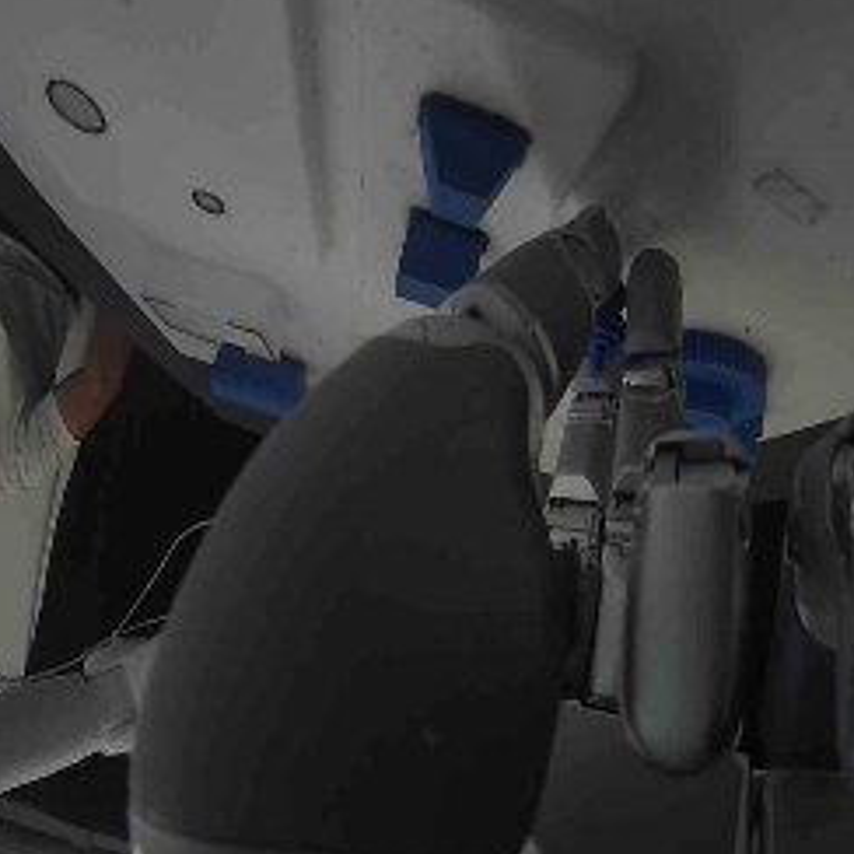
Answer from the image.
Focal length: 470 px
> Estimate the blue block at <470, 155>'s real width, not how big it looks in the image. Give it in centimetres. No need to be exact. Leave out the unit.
2
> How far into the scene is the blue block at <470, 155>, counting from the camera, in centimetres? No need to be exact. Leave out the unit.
8
